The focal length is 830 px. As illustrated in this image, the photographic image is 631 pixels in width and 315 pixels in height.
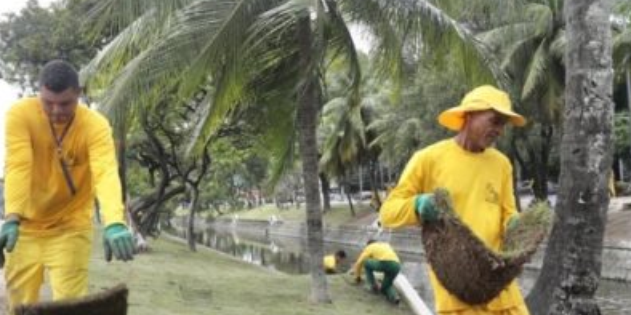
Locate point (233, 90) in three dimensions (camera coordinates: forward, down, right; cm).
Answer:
(1199, -96, -117)

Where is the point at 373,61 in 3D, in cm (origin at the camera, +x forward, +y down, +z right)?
(1252, -145, 88)

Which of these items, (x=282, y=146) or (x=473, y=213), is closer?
(x=473, y=213)

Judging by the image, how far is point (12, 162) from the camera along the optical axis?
426 centimetres

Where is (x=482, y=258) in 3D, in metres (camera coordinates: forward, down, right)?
(3.94, 0.48, 0.80)

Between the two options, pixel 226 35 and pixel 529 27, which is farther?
pixel 529 27

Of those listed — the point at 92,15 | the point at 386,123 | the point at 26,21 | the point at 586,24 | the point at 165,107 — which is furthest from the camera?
the point at 386,123

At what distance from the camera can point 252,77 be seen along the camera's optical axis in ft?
40.5

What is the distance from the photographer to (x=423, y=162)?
436 centimetres

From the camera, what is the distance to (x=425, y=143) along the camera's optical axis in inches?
1207

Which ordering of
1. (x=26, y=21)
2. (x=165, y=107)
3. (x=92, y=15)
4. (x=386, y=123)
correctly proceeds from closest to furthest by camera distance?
(x=92, y=15) → (x=165, y=107) → (x=26, y=21) → (x=386, y=123)

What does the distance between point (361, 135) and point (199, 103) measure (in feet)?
88.3

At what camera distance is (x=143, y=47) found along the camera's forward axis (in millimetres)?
12176

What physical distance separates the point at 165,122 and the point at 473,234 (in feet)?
57.3

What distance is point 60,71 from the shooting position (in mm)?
4329

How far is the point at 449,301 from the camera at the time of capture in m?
4.17

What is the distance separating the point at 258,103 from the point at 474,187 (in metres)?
9.02

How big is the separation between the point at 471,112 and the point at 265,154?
13.9 m

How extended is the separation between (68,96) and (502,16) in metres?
8.31

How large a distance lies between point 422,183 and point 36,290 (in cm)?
216

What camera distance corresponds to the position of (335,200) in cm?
7490

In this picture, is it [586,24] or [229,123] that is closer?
[586,24]

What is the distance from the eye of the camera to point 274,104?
12831mm
